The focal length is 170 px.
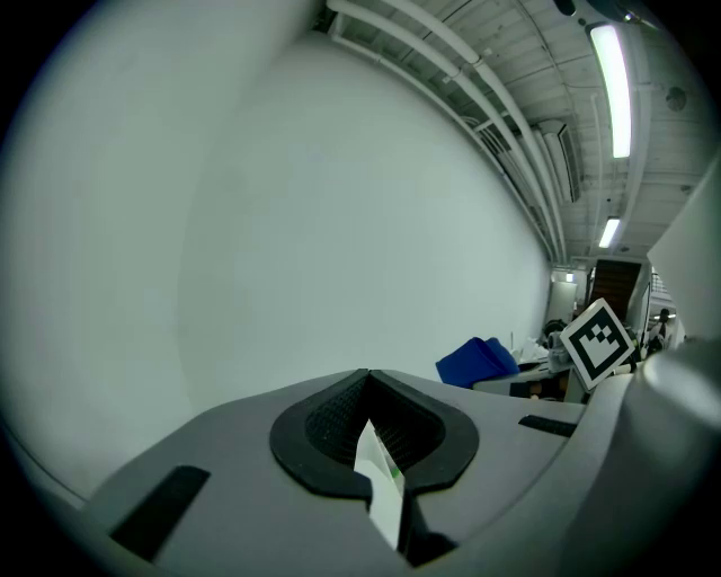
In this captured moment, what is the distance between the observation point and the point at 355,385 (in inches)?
3.57

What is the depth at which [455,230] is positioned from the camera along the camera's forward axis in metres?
1.104

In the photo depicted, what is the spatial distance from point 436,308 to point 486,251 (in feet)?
2.715

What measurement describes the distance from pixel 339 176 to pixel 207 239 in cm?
61.3

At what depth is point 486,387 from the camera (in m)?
0.167

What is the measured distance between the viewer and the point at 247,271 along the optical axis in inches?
22.18

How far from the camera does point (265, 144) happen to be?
538mm

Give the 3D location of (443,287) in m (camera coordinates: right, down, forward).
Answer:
(0.531, 0.004, 1.076)

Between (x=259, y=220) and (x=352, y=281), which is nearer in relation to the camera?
(x=259, y=220)

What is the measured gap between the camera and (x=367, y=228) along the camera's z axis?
0.785 m

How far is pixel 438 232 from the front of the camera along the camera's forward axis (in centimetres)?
102.2

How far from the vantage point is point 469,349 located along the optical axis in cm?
20.6

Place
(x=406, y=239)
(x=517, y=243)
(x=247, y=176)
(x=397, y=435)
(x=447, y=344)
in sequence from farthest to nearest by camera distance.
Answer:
1. (x=517, y=243)
2. (x=447, y=344)
3. (x=406, y=239)
4. (x=247, y=176)
5. (x=397, y=435)

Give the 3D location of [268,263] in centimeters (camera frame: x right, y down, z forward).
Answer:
(-36.2, -9.2, 59.7)

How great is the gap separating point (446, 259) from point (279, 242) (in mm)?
1000

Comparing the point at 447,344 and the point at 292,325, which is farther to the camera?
the point at 447,344

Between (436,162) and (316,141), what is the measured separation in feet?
2.705
